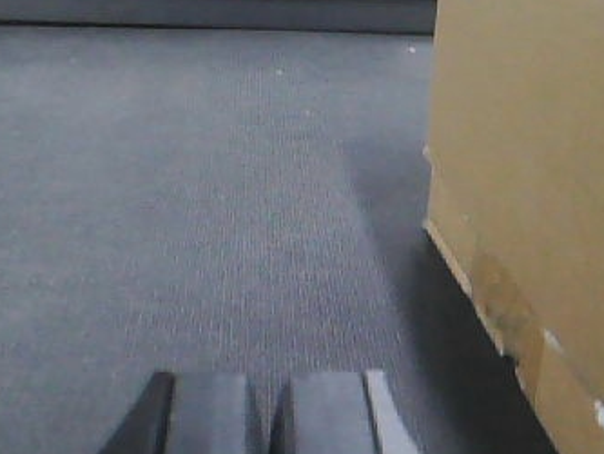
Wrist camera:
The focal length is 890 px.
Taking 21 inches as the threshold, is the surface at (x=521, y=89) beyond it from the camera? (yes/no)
No

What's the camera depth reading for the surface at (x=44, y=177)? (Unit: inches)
22.5

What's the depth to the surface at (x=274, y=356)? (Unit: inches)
15.9

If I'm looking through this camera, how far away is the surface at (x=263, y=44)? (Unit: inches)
34.5

